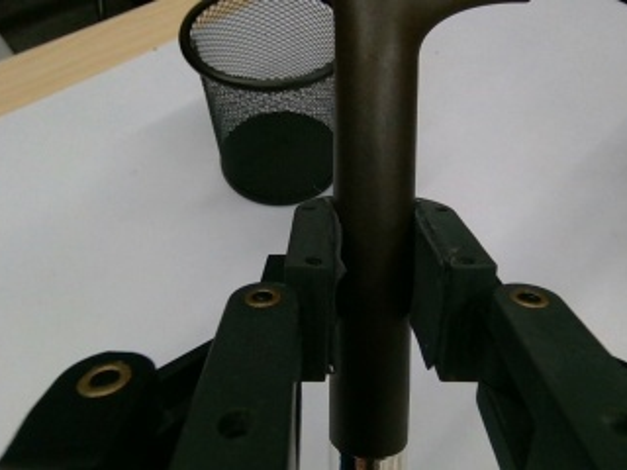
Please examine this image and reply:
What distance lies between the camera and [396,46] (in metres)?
0.080

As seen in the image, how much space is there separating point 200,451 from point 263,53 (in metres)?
0.257

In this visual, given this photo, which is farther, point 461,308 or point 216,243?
point 216,243

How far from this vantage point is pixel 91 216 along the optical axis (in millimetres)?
276

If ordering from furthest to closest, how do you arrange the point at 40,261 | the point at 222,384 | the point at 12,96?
the point at 12,96, the point at 40,261, the point at 222,384

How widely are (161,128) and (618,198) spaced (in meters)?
0.329

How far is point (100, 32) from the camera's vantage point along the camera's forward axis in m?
0.413

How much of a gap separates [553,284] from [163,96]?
12.10 inches

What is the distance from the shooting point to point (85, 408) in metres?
0.054

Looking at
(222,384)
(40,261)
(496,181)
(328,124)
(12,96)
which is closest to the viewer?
(222,384)

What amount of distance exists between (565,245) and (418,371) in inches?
5.16

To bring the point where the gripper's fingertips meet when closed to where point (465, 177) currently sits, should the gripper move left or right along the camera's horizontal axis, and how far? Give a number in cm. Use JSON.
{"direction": "right", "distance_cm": 8.9}

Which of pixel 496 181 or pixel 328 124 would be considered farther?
pixel 496 181

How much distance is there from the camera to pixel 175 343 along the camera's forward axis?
0.232 meters

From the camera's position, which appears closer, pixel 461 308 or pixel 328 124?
pixel 461 308

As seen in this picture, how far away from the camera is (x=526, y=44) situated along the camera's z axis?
0.374 metres

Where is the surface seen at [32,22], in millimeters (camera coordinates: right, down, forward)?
(-920, -699, 1457)

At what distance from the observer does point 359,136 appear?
0.265 ft

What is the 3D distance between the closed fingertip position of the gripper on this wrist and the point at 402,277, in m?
0.024

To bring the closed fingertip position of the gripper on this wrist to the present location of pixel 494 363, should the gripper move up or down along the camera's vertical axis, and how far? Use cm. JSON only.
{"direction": "down", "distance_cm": 2.0}

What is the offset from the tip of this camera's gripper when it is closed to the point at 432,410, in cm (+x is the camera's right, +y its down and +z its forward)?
(4.2, 8.7, 10.0)

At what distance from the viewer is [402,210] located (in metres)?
0.084

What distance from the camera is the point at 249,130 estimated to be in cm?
22.5

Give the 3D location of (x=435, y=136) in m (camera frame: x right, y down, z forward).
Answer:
(0.092, -0.074, 0.313)

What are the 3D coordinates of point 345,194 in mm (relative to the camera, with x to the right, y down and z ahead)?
(7, -8, 85)

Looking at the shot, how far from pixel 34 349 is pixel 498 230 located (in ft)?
0.904

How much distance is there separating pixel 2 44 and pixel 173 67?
1357 millimetres
